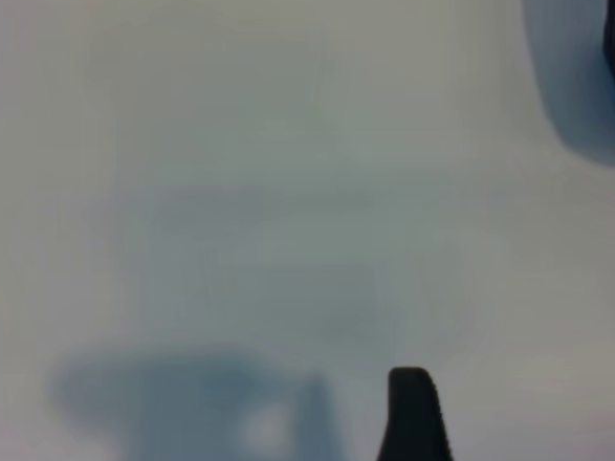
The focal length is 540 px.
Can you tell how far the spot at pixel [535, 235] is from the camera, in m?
around 0.272 m

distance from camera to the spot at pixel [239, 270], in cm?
around 26.7 cm

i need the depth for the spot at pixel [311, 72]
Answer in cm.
around 32.1 cm

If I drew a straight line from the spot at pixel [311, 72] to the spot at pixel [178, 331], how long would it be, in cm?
around 16.8 cm

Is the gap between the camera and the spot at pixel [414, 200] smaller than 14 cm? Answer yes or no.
no

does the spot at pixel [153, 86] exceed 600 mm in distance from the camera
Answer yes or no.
no

